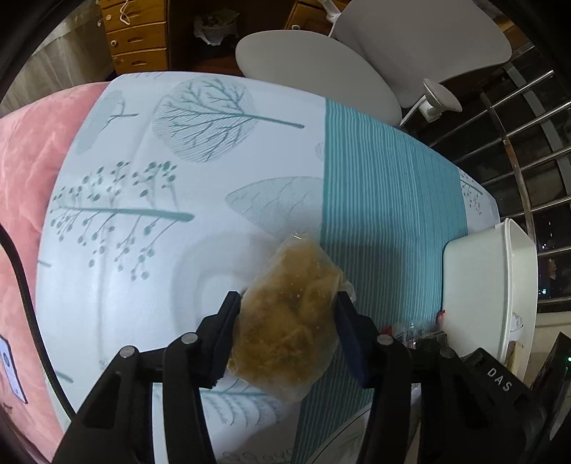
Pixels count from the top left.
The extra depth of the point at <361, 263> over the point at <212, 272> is 3.1cm.
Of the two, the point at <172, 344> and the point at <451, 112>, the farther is the point at <451, 112>.
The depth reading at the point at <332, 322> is 11.1cm.
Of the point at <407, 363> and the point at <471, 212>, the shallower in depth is the point at <407, 363>.
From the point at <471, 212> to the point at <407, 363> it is 30.9cm.
